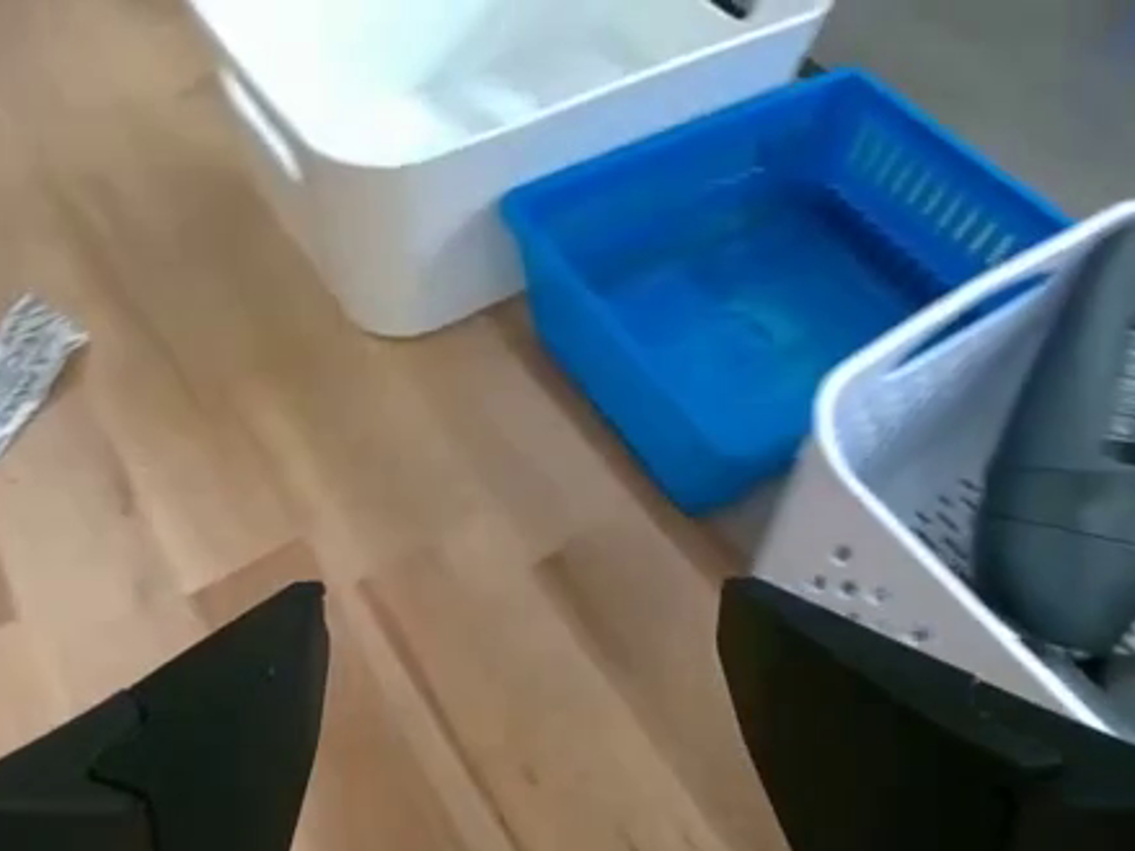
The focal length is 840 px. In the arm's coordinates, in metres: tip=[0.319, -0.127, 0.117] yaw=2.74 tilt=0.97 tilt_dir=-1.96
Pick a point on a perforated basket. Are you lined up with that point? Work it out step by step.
Perforated basket: at (869, 531)
Spot straight below the gripper: (509, 823)
Gap right in the image ≈ 0.071 m
Gap up in the image ≈ 0.039 m
Image right, in the arm's axes = (cos(yaw), sin(yaw)) = (cos(2.74), sin(2.74)) = (-0.920, 0.391)
Image up, in the arm's axes = (-sin(yaw), cos(yaw)) = (-0.391, -0.920)
Move = gap right × image right + gap up × image up = 0.071 × (-0.920, 0.391) + 0.039 × (-0.391, -0.920) = (-0.081, -0.008) m
Goal = tip + move = (0.319, -0.127) + (-0.081, -0.008) = (0.238, -0.135) m
Distance to move = √((-0.081)² + (-0.008)²) = 0.081 m
Lined up (within 0.02 m)? 0.081 ≥ 0.02, so no
